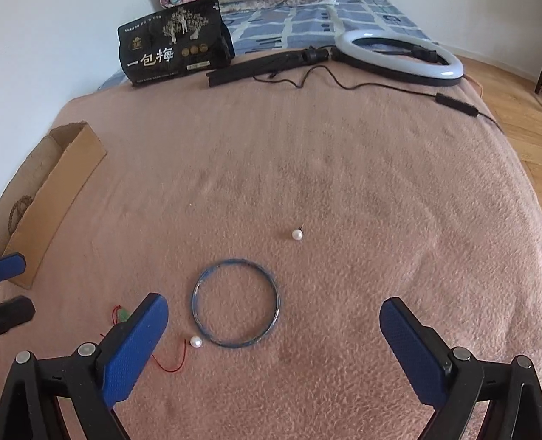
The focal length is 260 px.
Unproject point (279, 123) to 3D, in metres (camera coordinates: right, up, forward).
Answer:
(0.011, 0.117, 0.304)

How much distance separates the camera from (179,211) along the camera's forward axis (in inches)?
9.87

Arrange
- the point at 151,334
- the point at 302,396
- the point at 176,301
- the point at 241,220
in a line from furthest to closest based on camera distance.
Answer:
the point at 241,220 > the point at 176,301 > the point at 302,396 > the point at 151,334

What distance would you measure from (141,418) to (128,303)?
10.5 centimetres

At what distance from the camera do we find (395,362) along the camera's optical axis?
0.146 meters

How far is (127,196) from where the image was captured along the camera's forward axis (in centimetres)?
27.9

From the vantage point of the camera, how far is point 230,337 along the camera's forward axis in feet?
0.583

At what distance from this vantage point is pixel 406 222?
0.203 m

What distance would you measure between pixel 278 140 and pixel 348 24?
579 mm

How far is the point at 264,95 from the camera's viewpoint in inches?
13.67

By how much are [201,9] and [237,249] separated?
444 millimetres

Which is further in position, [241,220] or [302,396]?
[241,220]

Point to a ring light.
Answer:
(399, 55)

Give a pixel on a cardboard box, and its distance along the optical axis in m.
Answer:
(57,176), 0.261 m

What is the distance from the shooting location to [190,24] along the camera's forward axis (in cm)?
37.4

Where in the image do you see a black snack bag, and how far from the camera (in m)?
(174, 42), 0.396 m

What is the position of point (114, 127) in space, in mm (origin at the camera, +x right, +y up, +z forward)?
(-281, 166, 388)

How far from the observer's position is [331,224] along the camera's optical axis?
215 millimetres

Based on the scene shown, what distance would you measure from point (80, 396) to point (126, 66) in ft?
1.929

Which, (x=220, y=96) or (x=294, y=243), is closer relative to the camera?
(x=294, y=243)

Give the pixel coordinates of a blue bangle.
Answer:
(236, 303)
